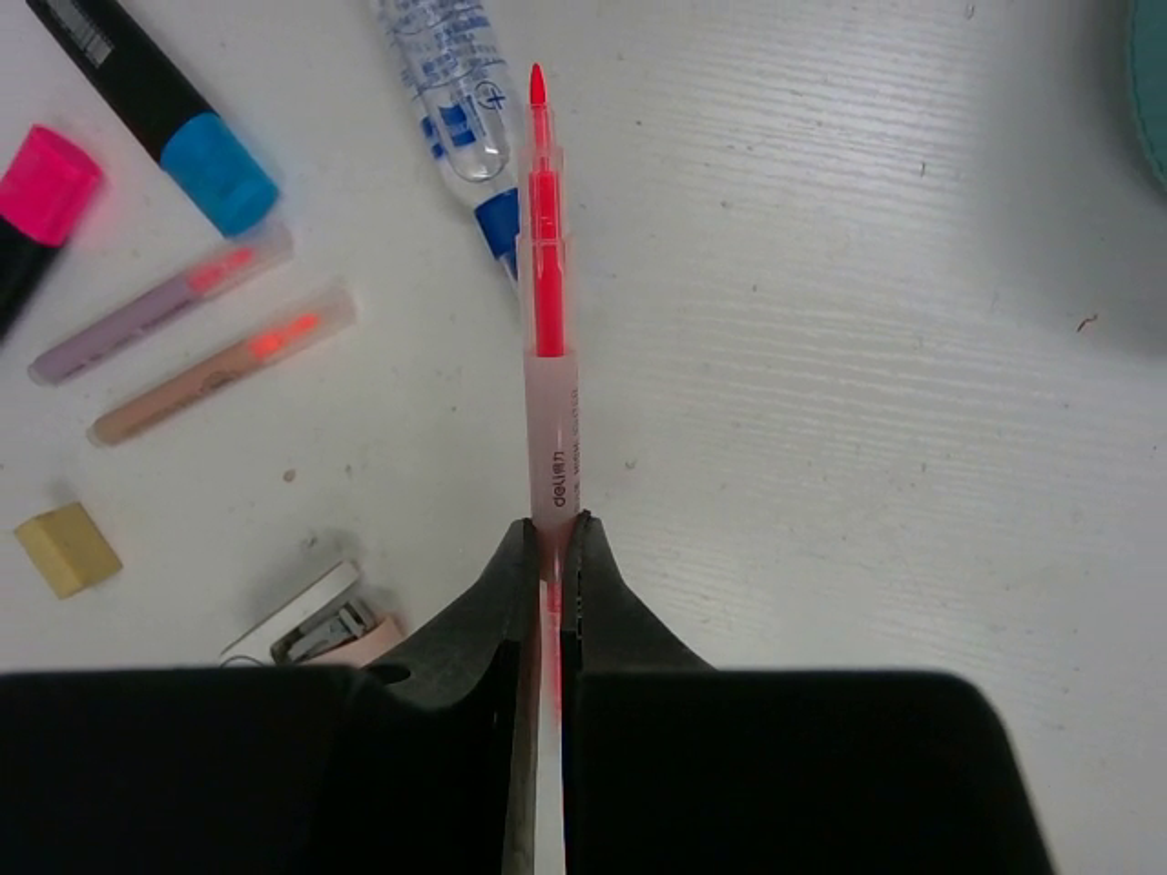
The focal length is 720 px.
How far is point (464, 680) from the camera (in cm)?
7.1
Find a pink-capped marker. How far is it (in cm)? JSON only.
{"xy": [50, 183], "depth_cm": 24.6}
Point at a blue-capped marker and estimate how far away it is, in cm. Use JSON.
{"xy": [172, 119], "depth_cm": 23.4}
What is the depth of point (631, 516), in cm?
25.5
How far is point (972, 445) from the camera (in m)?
0.23
